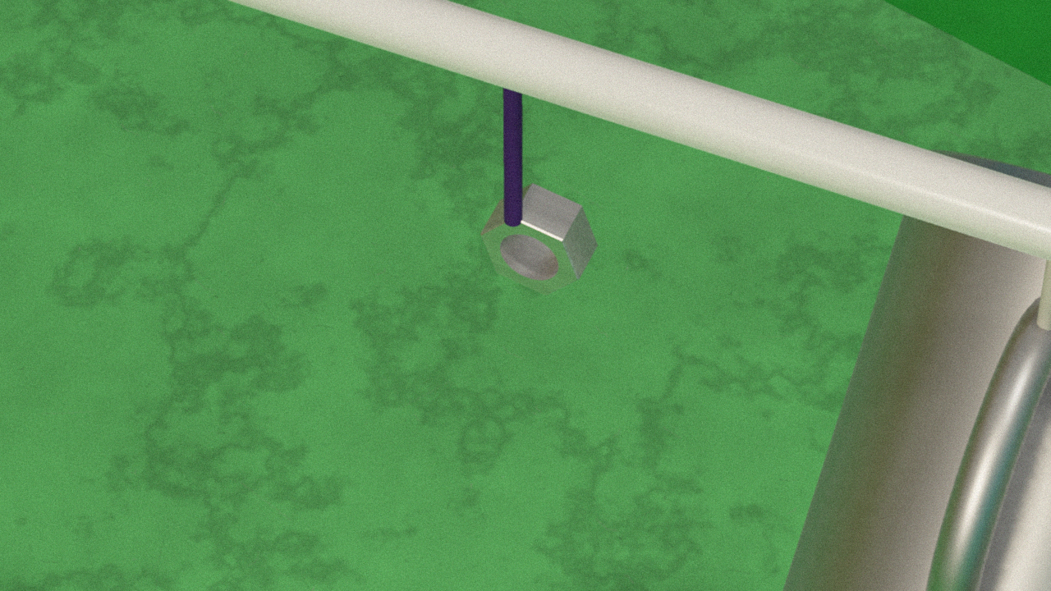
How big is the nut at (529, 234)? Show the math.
Physical span ≈ 2.2 cm
Edge pixels: (490, 216), (587, 261)
Apparent span = sqrt((587 - 490)^2 + (261 - 216)^2) = 107 px
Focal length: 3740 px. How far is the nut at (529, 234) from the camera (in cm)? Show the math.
Depth = focal length * physical span / apparent span = 3740 * 2.2 / 107 = 76.9 cm
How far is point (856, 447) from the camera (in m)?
0.760
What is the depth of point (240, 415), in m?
1.143
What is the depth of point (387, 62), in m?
1.241
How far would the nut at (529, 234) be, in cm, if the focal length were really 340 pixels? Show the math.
Depth = focal length * physical span / apparent span = 340 * 2.2 / 107 = 7.0 cm
